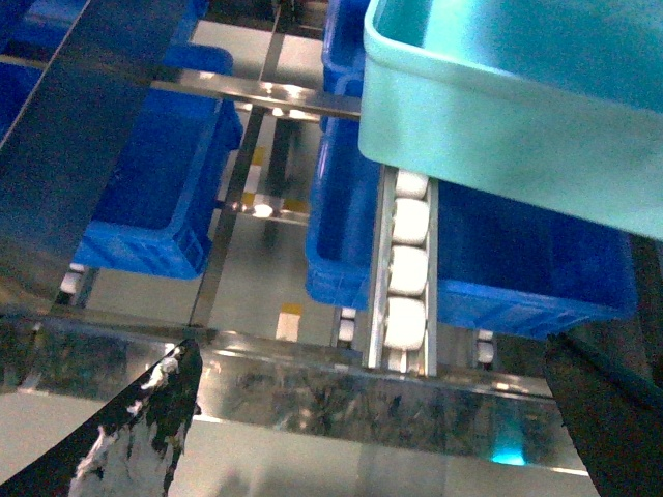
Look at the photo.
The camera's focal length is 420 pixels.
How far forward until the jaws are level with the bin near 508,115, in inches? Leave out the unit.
5.8
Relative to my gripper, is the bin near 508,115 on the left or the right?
right
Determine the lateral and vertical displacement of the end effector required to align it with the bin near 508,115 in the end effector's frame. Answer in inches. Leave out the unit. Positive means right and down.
[3.1, -0.9]
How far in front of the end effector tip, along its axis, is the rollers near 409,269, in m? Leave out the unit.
0.149
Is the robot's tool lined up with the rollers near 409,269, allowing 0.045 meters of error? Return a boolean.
false
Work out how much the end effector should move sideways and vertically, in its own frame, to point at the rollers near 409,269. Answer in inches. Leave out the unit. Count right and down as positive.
[1.4, 2.8]
